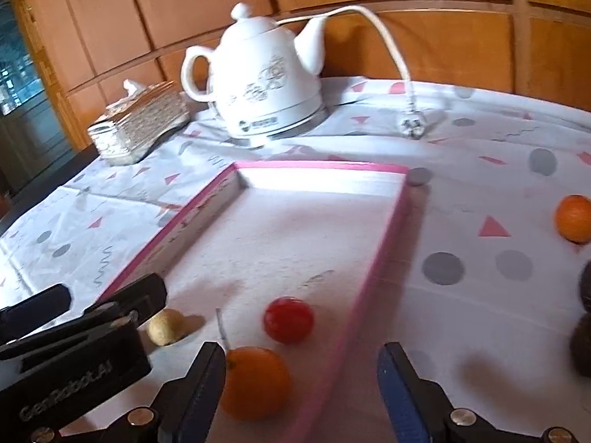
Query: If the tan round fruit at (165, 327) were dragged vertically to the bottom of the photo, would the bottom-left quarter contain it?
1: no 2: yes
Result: 2
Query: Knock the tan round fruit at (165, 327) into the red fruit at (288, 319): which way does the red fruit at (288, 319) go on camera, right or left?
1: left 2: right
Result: 2
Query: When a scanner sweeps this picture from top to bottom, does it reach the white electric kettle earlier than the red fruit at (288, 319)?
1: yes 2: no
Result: 1
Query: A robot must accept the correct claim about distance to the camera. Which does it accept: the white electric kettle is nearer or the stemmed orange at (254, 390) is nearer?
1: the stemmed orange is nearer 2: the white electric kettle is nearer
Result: 1
